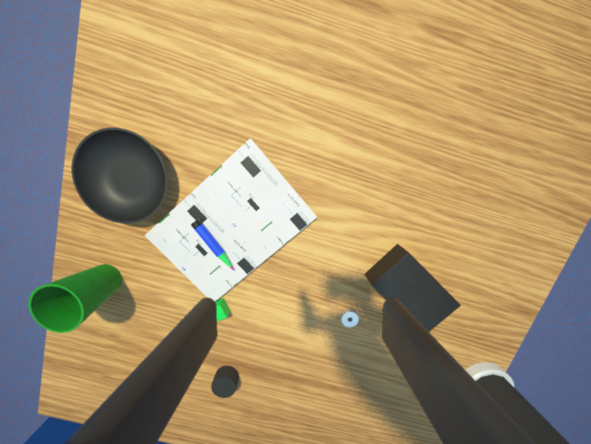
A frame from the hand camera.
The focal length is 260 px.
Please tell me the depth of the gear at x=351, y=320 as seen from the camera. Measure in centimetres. 43.5
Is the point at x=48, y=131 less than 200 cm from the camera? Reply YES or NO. YES.
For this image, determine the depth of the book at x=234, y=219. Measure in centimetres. 39.3
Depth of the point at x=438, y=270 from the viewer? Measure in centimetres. 42.4
